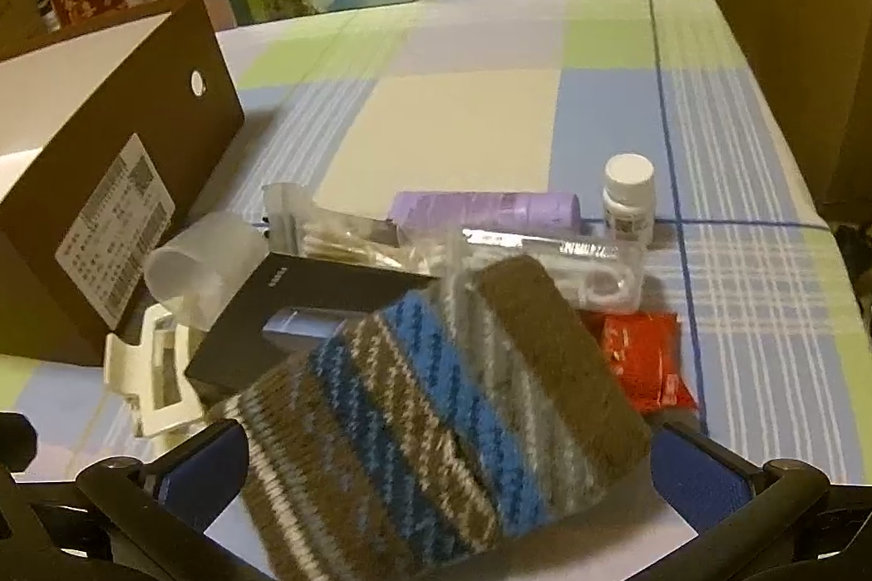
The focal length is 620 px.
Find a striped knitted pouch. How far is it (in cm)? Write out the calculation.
Location: (441, 435)
Edges: (379, 311), (483, 551)
Apparent span = sqrt((483 - 379)**2 + (551 - 311)**2) = 262 px
Physical span ~ 8.9 cm
Depth = focal length * physical span / apparent span = 620 * 8.9 / 262 = 21.1 cm
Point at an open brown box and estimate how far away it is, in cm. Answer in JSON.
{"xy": [35, 235], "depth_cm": 25.4}
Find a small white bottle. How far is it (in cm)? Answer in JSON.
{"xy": [627, 195], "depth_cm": 29.3}
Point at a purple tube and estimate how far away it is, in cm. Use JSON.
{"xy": [484, 206], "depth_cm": 32.6}
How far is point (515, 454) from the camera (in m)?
0.189
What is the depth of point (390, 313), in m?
0.213
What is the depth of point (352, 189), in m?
0.388
